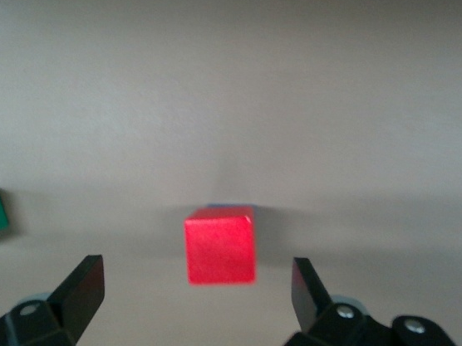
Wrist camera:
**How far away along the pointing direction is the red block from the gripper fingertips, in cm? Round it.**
8cm forward.

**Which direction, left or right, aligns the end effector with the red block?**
Right, as far as I can tell.

